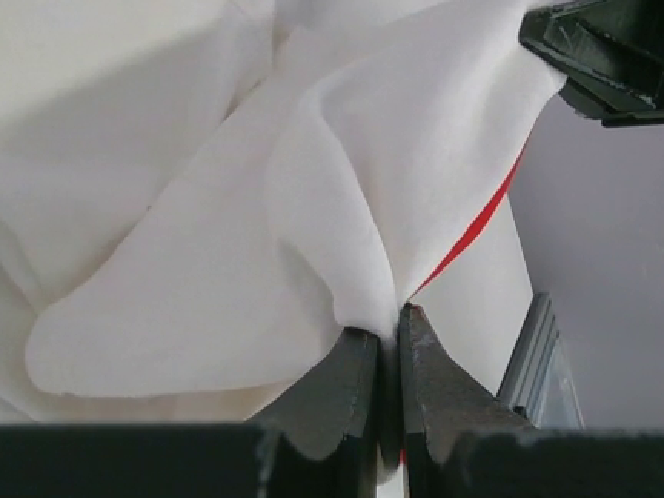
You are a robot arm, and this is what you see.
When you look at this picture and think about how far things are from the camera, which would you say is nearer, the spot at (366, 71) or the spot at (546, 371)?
spot at (366, 71)
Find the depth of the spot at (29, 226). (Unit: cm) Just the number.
25.4
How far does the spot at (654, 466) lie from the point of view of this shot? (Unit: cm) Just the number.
3.0
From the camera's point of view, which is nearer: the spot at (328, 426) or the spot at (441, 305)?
spot at (328, 426)
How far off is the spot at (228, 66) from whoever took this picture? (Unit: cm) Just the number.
34.7
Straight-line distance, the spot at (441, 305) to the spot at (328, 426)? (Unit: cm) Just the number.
49.9
